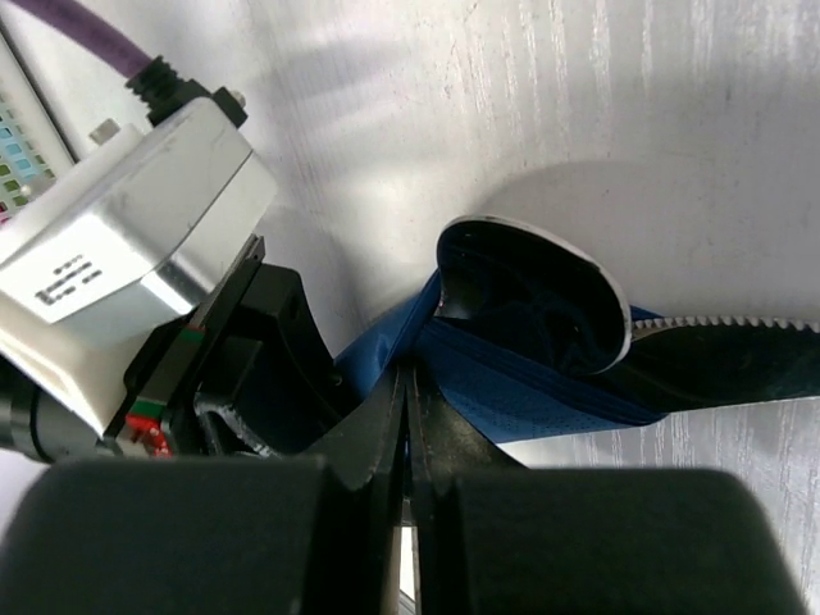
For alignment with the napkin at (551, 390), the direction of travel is right.
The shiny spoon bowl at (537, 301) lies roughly 2 inches from the fingertips.
